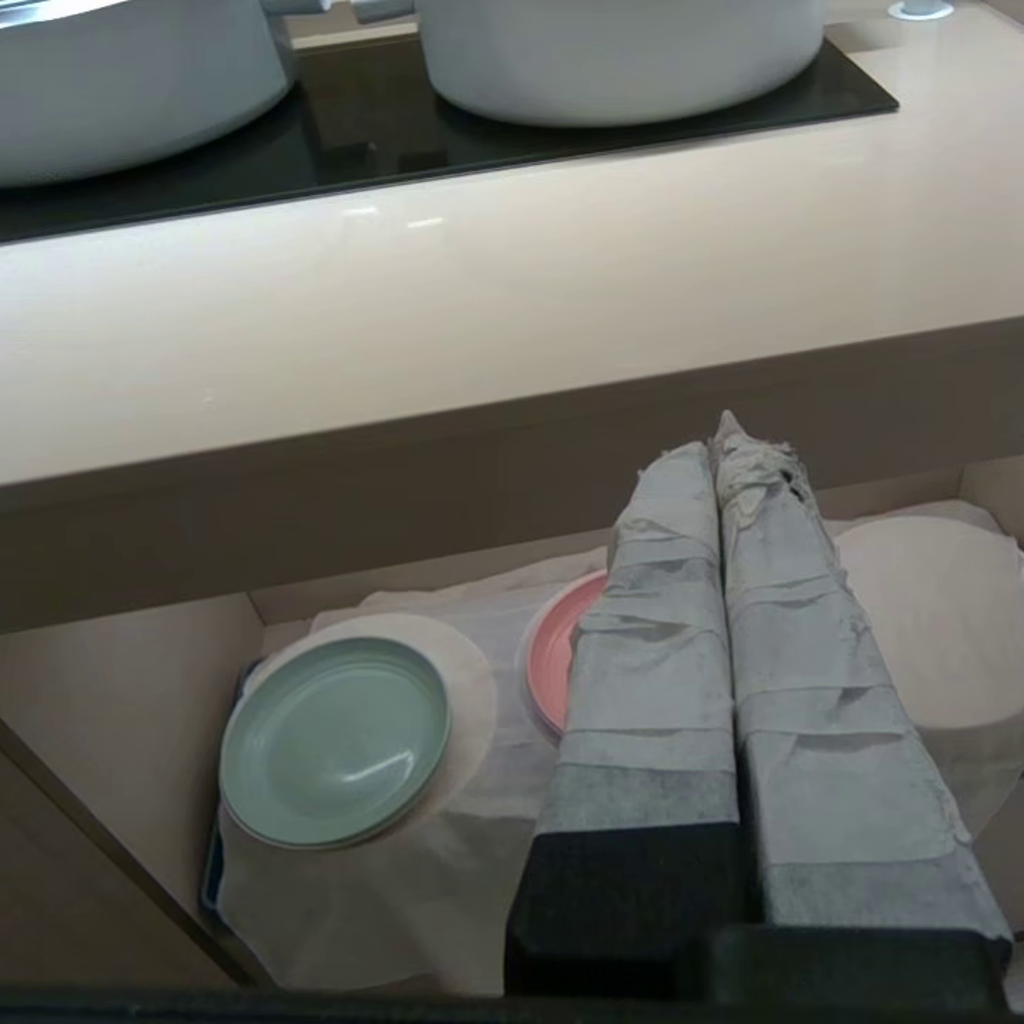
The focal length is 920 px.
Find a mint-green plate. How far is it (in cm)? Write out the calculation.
Position in the image: (342, 727)
Edge pixels: (224, 742), (445, 742)
Span in pixels = 445 - 224 = 221 px
Real span ≈ 18.5 cm
Distance from the camera = focal length × real span / span in pixels = 920 × 18.5 / 221 = 77.0 cm
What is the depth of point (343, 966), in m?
0.76
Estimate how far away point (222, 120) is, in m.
0.66
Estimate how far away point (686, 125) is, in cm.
63.2
